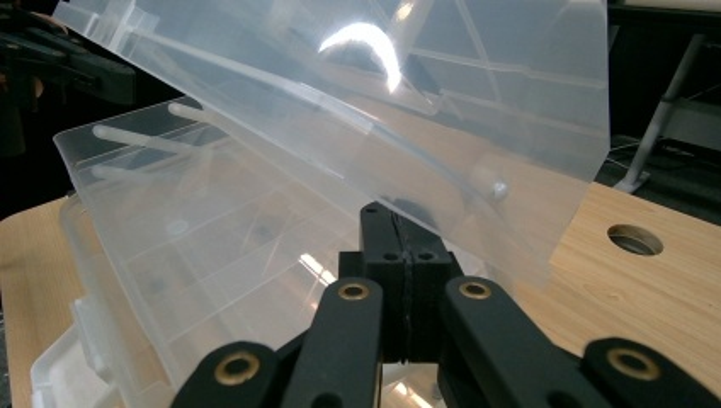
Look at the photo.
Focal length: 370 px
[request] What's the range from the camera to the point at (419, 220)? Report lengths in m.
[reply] Approx. 0.093 m
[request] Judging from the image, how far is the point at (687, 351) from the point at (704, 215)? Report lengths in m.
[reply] Approx. 1.530 m
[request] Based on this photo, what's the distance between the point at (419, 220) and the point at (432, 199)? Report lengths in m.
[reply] Approx. 0.006 m
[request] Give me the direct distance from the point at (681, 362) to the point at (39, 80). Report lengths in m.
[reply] Approx. 0.525 m
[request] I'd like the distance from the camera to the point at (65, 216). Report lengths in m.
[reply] Approx. 0.286 m
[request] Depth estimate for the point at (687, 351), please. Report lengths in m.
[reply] Approx. 0.284 m
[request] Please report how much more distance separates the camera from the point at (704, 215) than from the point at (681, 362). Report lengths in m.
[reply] Approx. 1.114 m
